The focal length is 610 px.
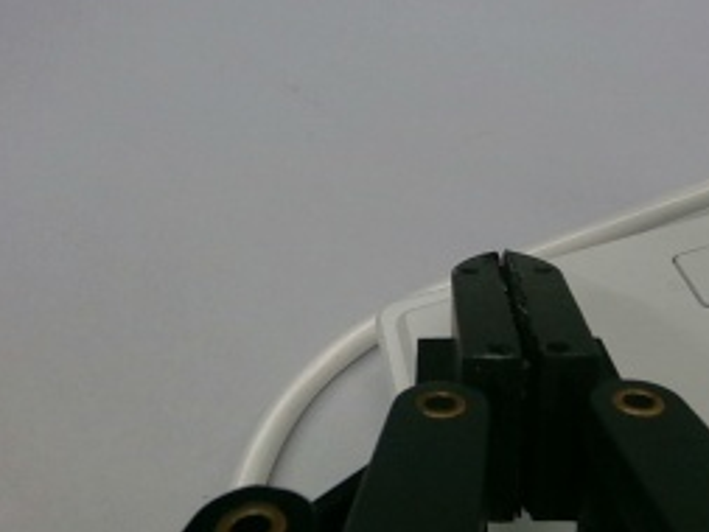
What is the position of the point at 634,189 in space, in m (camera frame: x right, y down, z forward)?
(0.079, -0.022, 0.162)

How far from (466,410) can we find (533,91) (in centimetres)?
15.9

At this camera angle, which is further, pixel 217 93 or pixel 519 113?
pixel 217 93

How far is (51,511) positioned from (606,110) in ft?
0.60

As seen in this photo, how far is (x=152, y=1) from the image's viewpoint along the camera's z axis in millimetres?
308

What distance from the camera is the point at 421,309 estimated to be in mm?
115

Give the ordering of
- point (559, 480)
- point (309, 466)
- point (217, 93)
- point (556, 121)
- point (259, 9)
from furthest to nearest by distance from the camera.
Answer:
1. point (259, 9)
2. point (217, 93)
3. point (556, 121)
4. point (309, 466)
5. point (559, 480)

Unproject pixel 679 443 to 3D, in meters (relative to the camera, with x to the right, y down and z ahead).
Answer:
(0.033, 0.018, 0.058)

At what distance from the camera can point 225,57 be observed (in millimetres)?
259

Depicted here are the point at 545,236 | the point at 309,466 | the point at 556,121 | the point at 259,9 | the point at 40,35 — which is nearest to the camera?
the point at 309,466

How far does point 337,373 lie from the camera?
0.480ft

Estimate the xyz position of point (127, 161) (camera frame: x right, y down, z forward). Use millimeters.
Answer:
(-77, -37, 226)

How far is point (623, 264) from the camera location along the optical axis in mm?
118

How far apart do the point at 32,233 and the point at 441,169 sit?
0.13 m

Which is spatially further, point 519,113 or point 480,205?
point 519,113

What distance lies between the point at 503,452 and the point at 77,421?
120mm

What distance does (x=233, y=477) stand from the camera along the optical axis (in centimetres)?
13.7

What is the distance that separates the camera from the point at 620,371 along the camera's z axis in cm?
10.2

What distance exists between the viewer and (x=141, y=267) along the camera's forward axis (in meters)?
0.19

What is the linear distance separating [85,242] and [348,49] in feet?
0.39

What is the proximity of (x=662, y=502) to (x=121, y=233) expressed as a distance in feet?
0.60

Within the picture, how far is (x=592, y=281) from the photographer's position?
4.61 inches

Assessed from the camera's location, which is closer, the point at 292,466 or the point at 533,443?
the point at 533,443
